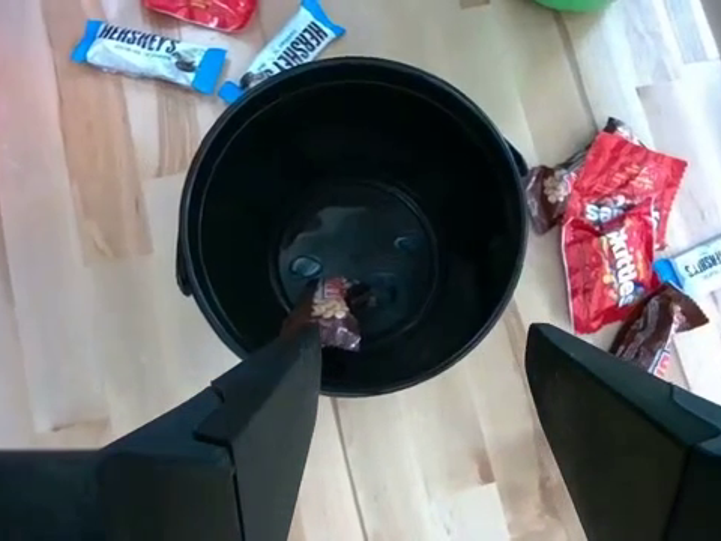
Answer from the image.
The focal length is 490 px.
If the image is revealed gradually from the bottom up, which of the black cup @ x=215, y=167 or the brown candy @ x=335, y=307 appears last? the black cup
Would 'it's to the right of the brown candy @ x=335, y=307' be a correct hint for locating the black cup @ x=215, y=167 in this photo? no
If the photo were flipped upside down, which of the black cup @ x=215, y=167 or the brown candy @ x=335, y=307 would end up nearer the bottom edge? the black cup
Which side of centre, left or right, is the only one the black cup @ x=215, y=167 is absent from? right
